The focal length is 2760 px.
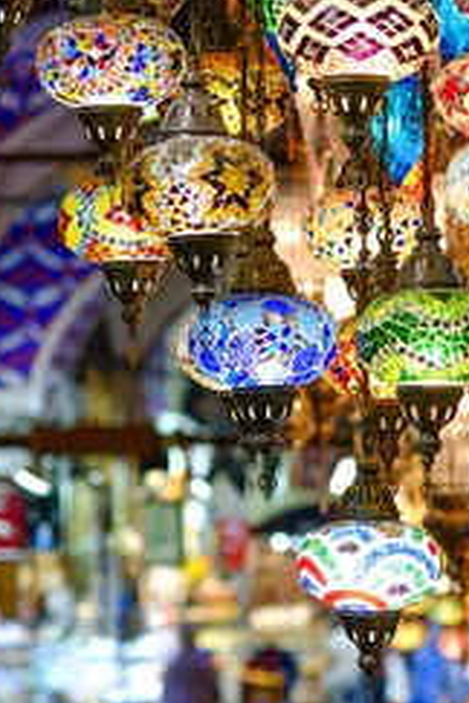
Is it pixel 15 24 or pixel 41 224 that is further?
pixel 41 224

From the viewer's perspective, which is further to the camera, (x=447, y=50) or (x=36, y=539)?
(x=36, y=539)

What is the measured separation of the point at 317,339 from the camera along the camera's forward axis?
381 cm

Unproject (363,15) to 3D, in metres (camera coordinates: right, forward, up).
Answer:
(0.16, 3.46, 0.42)

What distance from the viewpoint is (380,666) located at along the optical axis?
4.00 m

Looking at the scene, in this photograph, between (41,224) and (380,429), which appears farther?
(41,224)

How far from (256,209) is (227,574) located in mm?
26287

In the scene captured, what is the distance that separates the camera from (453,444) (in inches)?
228

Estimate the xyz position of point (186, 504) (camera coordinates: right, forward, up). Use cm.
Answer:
(-50, 2865, -159)

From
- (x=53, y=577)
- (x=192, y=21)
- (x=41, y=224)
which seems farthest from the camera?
(x=53, y=577)

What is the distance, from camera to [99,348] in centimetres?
2402

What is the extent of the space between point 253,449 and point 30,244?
14.2 meters

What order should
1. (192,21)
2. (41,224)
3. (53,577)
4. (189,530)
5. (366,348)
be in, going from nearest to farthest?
(366,348), (192,21), (41,224), (53,577), (189,530)

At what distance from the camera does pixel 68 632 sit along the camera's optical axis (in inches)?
823

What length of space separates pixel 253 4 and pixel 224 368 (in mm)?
665

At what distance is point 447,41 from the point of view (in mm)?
4716

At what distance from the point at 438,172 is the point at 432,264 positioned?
1.95m

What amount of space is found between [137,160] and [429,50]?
48 cm

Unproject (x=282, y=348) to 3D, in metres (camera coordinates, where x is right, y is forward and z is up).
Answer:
(0.07, 3.79, 0.00)

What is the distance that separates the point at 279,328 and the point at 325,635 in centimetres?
2383

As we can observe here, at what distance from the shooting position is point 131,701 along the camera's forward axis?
2121 cm

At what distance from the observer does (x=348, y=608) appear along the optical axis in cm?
397

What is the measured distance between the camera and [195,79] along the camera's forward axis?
390 centimetres
